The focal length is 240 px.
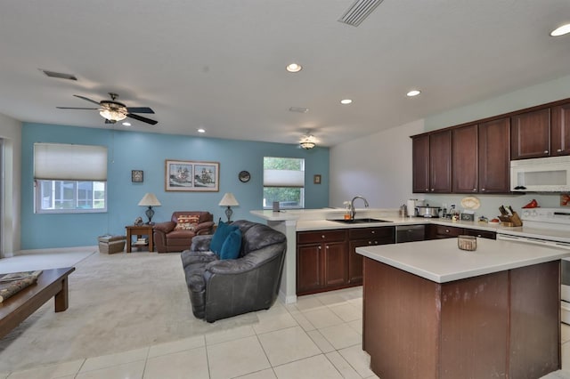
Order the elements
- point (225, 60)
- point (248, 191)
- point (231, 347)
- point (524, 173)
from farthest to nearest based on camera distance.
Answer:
point (248, 191) → point (524, 173) → point (225, 60) → point (231, 347)

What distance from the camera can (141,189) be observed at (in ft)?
19.3

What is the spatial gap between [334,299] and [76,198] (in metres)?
5.99

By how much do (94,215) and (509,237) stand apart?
752cm

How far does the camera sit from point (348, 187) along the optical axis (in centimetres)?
673

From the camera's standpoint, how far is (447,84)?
123 inches

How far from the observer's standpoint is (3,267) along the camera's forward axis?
13.9 feet

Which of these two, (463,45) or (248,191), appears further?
(248,191)

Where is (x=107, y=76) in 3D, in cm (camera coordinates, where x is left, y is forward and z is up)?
(214, 292, 137)

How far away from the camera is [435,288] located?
1366 millimetres

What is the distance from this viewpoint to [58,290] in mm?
2609

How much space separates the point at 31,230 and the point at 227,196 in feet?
13.6

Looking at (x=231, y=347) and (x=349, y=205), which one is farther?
(x=349, y=205)

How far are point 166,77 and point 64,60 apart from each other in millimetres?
981

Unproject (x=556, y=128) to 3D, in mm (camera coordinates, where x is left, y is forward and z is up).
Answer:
(-3130, 2799, 704)

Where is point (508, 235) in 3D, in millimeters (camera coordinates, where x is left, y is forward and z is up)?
(-2661, 2881, -545)

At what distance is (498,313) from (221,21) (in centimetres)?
290

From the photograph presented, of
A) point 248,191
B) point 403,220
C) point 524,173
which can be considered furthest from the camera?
point 248,191

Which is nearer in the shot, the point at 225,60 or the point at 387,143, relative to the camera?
the point at 225,60

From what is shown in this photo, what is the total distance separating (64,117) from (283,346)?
5.77m

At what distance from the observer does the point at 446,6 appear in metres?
1.80

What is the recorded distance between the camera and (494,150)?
11.1 feet

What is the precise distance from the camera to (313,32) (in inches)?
82.9
